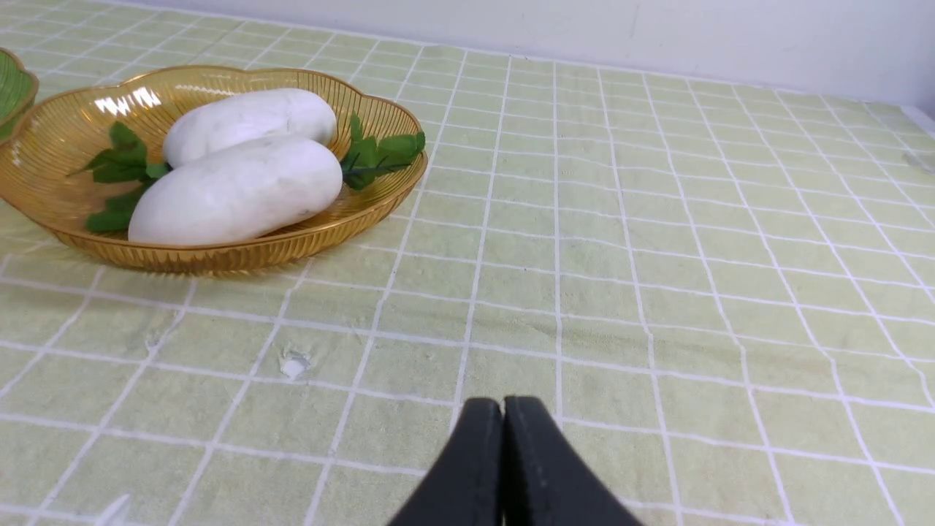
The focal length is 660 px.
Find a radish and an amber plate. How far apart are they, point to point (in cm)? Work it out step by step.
Radish: pixel (251, 115), depth ~ 42.6 cm
Amber plate: pixel (60, 132), depth ~ 42.5 cm
Offset in the image plane ~ 12.2 cm
Depth offset = 42.6 - 42.5 = 0.1 cm
Total distance = sqrt(offset in the image plane**2 + depth offset**2) = sqrt(12.2**2 + 0.1**2) = 12.2 cm
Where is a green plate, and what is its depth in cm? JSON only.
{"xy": [17, 81], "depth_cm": 46.2}
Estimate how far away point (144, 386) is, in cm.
29.9
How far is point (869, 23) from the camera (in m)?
0.69
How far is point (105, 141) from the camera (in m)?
0.44
